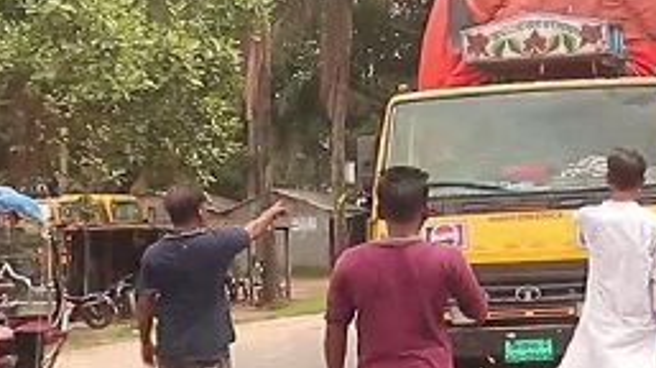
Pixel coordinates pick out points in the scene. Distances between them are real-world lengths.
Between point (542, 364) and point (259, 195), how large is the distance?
21772mm

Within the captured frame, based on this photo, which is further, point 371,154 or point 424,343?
point 371,154

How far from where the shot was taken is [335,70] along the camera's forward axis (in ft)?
105

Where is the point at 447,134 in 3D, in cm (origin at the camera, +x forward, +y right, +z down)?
(1060, 82, -34)

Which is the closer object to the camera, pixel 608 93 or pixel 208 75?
pixel 608 93

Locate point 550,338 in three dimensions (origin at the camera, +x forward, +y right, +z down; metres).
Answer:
(9.57, 1.38, 0.96)

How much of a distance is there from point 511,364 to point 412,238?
424 cm

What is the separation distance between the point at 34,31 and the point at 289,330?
4.96m

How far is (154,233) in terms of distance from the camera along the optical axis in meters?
24.3

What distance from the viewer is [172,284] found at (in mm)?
7907

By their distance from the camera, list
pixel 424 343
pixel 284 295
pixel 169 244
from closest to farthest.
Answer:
pixel 424 343
pixel 169 244
pixel 284 295

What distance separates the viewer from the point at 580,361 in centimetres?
729

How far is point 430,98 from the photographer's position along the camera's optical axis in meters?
10.8

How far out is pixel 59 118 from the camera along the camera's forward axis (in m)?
20.5

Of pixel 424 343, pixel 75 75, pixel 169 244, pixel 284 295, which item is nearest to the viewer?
pixel 424 343

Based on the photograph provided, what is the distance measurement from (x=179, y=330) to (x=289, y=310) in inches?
678

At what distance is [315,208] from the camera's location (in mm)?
34139

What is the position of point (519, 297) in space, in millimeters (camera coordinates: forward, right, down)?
(9704, 1203, 718)

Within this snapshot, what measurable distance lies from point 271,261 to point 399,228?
2031cm

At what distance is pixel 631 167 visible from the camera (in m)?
7.30

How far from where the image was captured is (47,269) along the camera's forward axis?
11.6 metres

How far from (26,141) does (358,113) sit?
59.6ft

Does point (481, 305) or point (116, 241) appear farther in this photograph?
point (116, 241)
